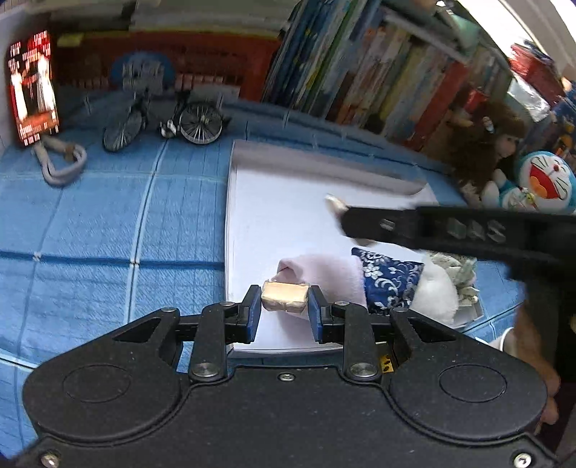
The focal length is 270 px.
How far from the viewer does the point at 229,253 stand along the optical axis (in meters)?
0.236

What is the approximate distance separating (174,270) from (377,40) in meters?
0.455

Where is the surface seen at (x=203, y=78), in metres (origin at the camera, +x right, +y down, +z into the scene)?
(-0.122, -0.217, 0.337)

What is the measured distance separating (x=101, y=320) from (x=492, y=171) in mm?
686

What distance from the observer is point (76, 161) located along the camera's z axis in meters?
0.245

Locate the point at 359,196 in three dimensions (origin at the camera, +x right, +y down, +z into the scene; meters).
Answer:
(0.099, -0.042, 0.355)

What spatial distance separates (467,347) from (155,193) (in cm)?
28.2

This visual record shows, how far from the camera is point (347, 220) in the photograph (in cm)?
13.7

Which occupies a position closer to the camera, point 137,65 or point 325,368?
point 325,368

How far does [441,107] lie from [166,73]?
515mm

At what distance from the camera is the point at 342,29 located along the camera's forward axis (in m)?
0.333

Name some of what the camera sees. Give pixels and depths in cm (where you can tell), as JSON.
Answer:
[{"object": "pale pink plush", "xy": [324, 279]}, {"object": "white tray", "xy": [274, 216], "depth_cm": 28.9}, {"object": "blue floral pouch", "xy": [390, 282], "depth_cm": 23.7}, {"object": "white plush", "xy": [437, 295], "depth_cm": 24.3}]

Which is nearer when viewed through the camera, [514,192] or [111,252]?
[111,252]

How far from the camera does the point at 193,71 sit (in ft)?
1.067

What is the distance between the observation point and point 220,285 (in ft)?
0.732

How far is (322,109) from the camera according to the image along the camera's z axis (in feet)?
1.513

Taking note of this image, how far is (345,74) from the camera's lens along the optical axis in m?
0.406

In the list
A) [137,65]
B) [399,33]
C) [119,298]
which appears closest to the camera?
[119,298]
